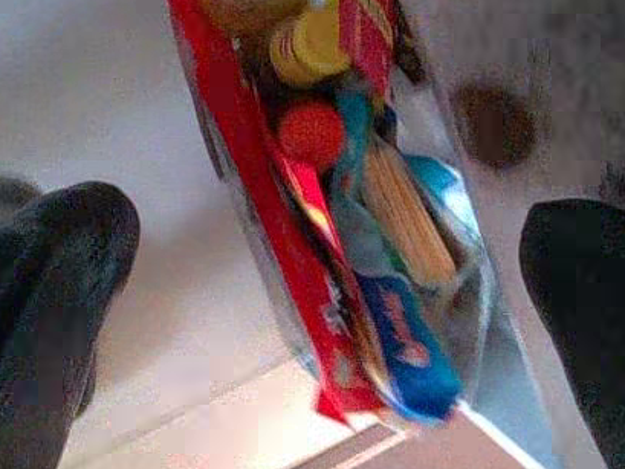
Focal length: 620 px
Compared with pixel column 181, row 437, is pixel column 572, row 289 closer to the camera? yes
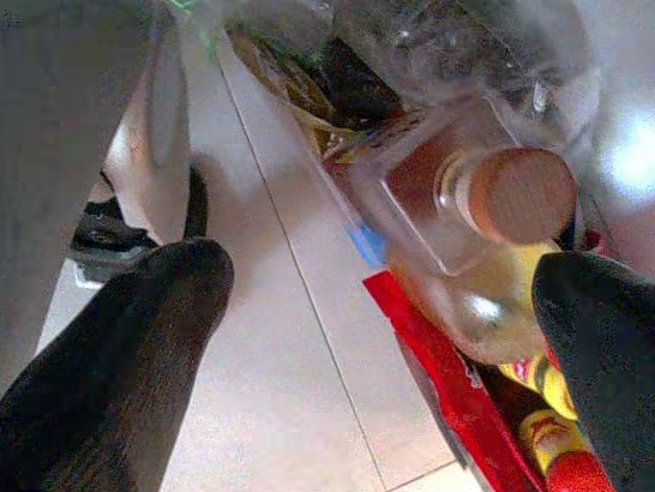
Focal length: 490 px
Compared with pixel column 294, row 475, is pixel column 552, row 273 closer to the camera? yes
